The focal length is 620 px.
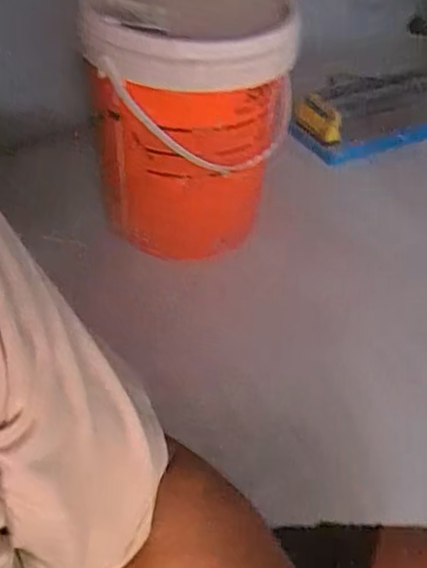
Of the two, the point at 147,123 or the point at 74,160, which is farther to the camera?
the point at 74,160

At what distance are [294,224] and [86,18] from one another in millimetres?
533

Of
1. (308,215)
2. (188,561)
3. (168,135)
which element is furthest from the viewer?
(308,215)

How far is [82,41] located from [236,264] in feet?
1.43

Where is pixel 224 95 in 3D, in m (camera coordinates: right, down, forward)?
(0.015, -0.247, 0.821)

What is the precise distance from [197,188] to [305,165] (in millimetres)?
304

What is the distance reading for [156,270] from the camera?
1.11 meters

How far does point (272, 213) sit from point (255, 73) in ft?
1.09

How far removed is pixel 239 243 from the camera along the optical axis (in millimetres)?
1048

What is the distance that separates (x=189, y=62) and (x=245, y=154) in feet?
0.56

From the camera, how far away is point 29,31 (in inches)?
35.29

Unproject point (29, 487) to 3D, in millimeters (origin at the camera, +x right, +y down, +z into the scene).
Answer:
(-73, 81, 248)

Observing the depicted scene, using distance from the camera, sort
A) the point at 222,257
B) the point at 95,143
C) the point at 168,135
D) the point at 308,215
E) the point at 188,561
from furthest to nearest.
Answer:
the point at 308,215 > the point at 222,257 > the point at 95,143 > the point at 168,135 > the point at 188,561

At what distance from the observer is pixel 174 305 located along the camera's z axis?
1154 millimetres

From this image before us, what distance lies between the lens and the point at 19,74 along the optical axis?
0.97m

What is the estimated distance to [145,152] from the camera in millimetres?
900

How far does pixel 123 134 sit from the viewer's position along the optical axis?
903 millimetres

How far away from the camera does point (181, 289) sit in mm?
1126

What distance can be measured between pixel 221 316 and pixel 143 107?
0.46m

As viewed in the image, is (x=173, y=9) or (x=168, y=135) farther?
(x=173, y=9)

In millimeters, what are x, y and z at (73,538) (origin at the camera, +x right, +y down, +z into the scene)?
(-63, 115, 280)

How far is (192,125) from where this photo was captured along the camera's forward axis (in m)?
0.83

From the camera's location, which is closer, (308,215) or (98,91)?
(98,91)
